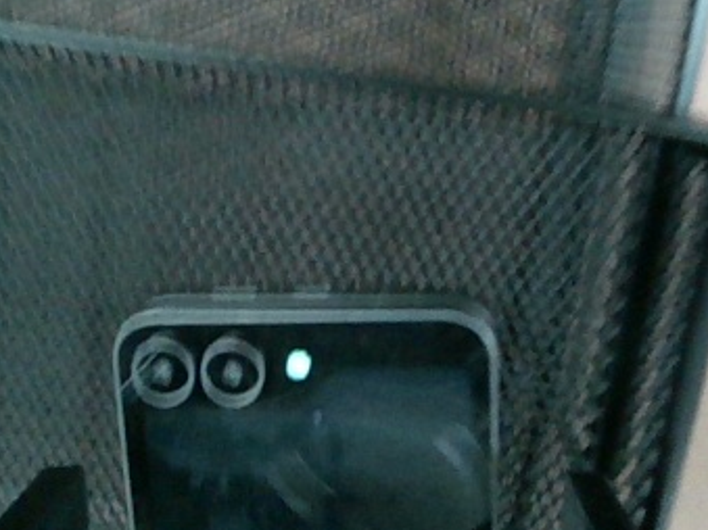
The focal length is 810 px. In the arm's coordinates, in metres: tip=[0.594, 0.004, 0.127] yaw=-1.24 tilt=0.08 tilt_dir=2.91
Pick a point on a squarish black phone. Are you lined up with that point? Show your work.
Squarish black phone: pixel (310, 497)
Going straight down, the gripper lands at: (332, 491)
Offset right in the image ≈ -0.003 m
Offset up in the image ≈ 0.003 m
Image right, in the arm's axes = (cos(yaw), sin(yaw)) = (cos(-1.24), sin(-1.24)) = (0.325, -0.946)
Image up, in the arm's axes = (-sin(yaw), cos(yaw)) = (0.946, 0.325)
Move = offset right * image right + offset up * image up = -0.003 * (0.325, -0.946) + 0.003 * (0.946, 0.325) = (0.002, 0.004) m
New position = tip + move = (0.594, 0.004) + (0.002, 0.004) = (0.596, 0.008) m
Length of the move = sqrt(0.002^2 + 0.004^2) = 0.004 m
Lined up (within 0.02 m)? 0.004 < 0.02, so yes
